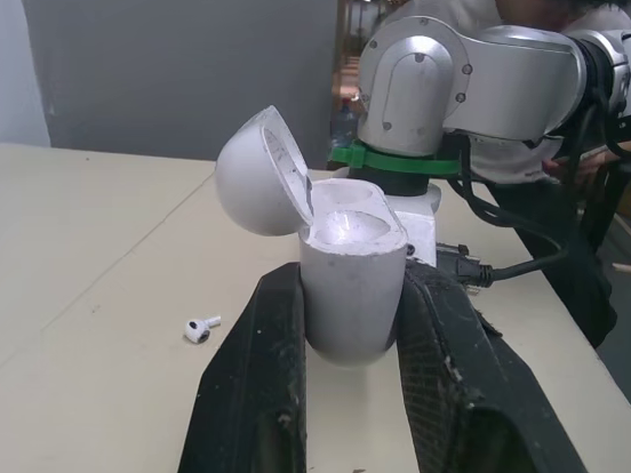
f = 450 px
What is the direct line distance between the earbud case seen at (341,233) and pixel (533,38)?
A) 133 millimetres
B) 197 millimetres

B

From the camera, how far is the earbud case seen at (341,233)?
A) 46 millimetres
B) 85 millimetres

B

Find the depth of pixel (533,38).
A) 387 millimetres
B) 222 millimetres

B

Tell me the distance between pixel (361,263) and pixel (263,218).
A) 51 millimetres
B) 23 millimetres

B

